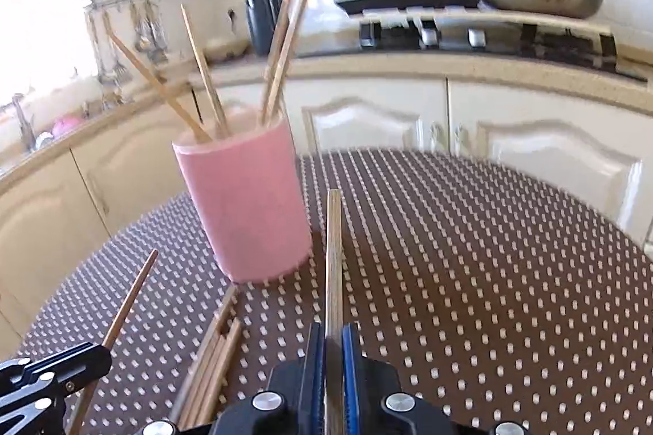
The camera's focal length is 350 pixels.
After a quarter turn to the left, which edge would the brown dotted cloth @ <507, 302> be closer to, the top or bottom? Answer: top
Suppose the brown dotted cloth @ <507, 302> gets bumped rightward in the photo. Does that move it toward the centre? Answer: no
